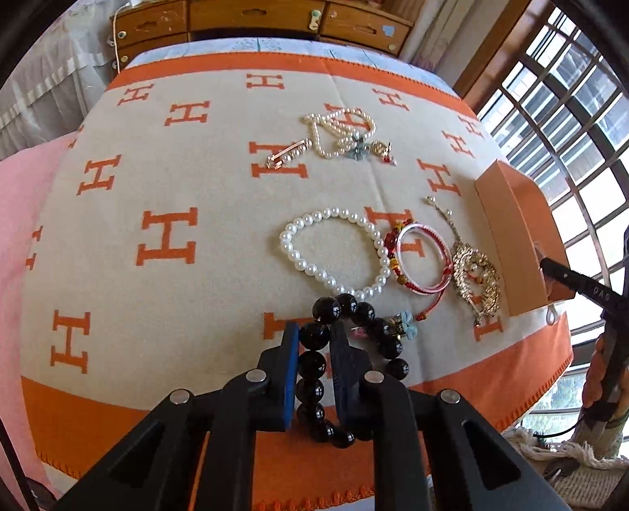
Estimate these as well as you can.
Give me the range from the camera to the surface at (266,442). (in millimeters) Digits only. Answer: 116
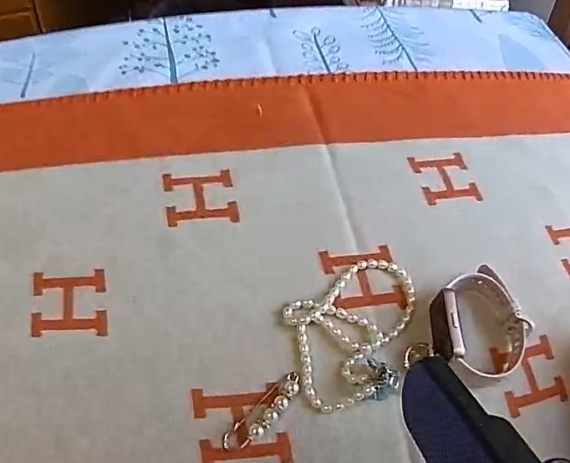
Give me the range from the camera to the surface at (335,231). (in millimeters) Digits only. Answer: 324
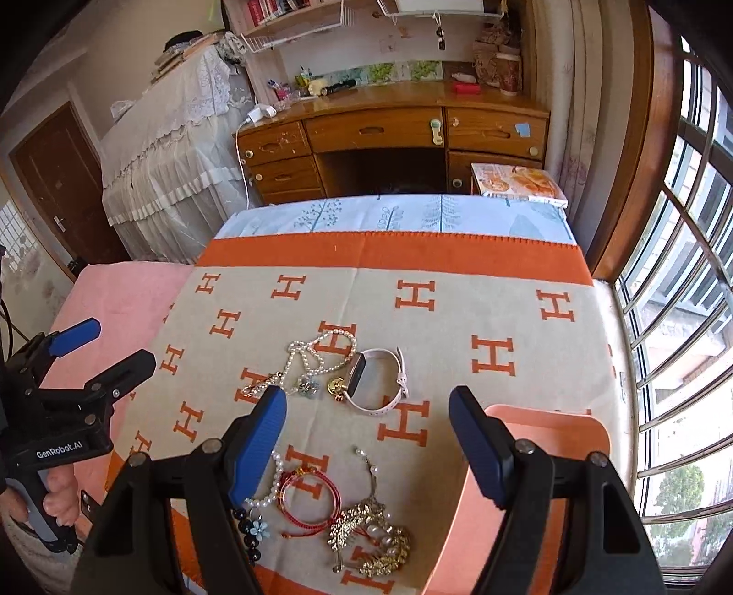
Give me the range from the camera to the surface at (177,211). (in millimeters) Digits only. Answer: 1210
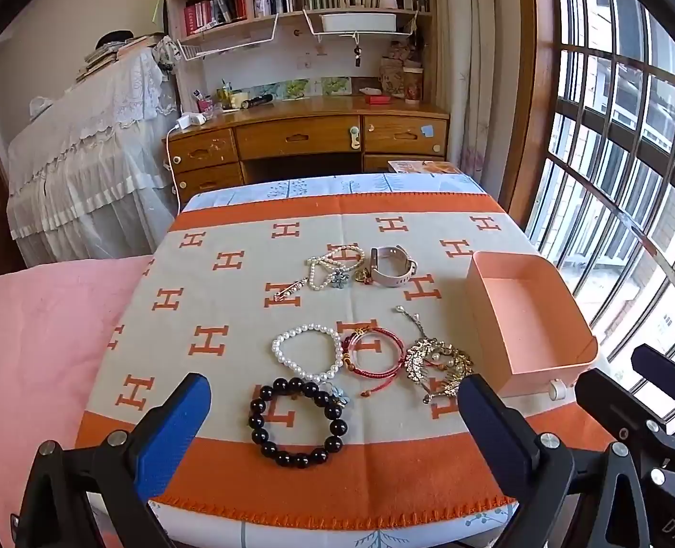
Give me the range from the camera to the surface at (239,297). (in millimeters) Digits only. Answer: 368
